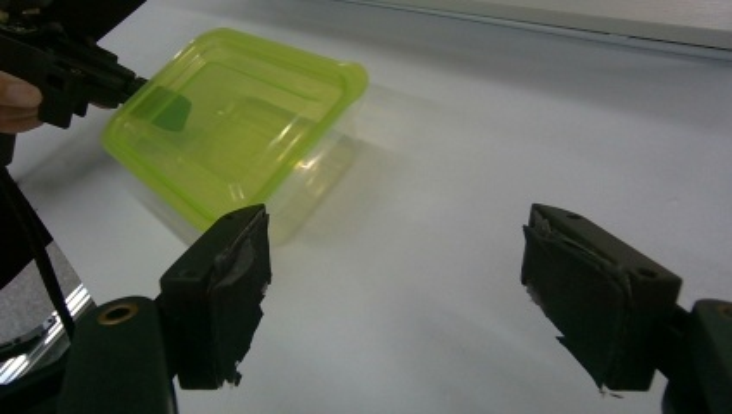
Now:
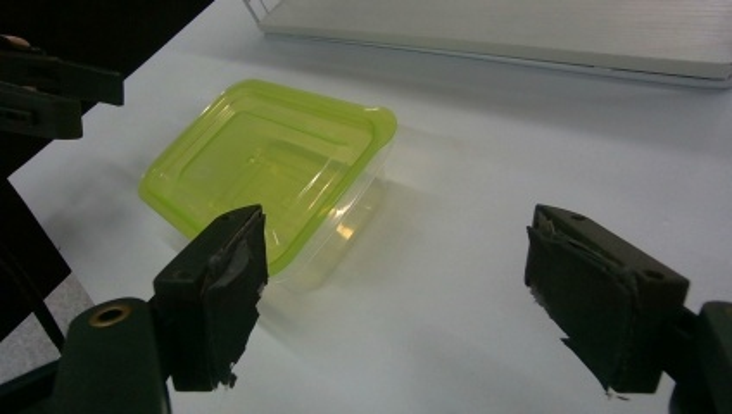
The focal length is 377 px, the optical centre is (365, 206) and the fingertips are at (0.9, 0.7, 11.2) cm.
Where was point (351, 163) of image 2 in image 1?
[319, 119]
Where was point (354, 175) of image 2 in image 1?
[321, 131]
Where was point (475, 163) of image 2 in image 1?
[452, 127]
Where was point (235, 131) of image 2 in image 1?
[205, 82]
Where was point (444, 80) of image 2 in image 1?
[425, 39]
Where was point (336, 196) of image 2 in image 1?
[302, 151]
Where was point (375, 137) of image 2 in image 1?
[345, 93]
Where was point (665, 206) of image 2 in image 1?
[668, 184]
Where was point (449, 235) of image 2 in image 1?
[422, 199]
